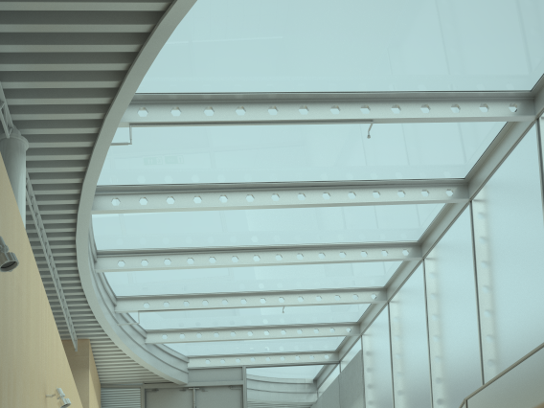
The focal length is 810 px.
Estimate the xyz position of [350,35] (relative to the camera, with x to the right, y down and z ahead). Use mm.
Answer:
(655, -1313, 7817)

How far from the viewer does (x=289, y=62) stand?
317 inches

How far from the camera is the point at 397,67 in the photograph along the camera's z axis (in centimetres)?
828

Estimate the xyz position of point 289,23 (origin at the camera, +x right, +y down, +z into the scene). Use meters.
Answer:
(0.14, -1.36, 7.59)

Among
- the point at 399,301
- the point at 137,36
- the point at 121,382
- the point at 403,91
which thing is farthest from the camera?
the point at 121,382

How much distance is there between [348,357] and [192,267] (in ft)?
18.0

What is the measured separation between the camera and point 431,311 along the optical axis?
1134 cm

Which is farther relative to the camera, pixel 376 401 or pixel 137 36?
pixel 376 401

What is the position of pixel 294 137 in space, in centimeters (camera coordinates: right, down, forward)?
(23, -63, 915)

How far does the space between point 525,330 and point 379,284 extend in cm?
493

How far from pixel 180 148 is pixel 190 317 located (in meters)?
5.32

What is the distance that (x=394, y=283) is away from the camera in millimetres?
13100

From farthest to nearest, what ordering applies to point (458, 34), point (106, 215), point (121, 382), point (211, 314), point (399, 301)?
point (121, 382)
point (211, 314)
point (399, 301)
point (106, 215)
point (458, 34)

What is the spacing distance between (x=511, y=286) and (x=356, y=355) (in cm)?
641

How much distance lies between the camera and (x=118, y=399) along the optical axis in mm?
15401

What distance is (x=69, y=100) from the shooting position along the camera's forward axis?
23.8ft

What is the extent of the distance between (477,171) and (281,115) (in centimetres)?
293

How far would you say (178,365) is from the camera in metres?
15.5

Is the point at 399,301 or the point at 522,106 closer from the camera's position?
the point at 522,106

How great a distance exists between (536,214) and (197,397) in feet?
29.2

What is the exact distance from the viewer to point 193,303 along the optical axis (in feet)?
42.3

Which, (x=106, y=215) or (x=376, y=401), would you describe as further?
(x=376, y=401)

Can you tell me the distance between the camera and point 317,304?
43.3 feet
